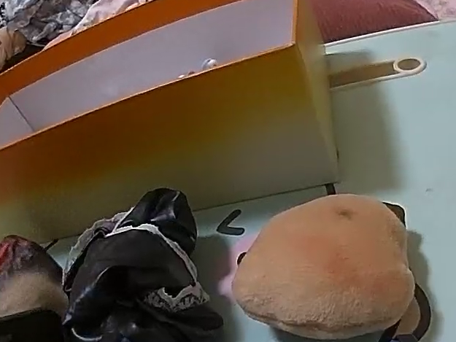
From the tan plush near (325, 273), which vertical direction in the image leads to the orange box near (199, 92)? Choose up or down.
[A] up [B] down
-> [A] up
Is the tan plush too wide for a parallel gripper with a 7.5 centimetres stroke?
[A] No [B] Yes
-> [A] No
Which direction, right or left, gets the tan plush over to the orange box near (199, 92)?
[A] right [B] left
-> [B] left
